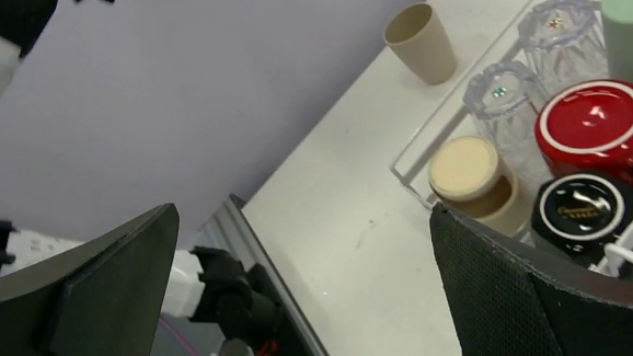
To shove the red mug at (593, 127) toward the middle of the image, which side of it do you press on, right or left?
Right
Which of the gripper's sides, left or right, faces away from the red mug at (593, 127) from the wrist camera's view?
Left
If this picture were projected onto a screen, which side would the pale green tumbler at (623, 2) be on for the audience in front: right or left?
Right
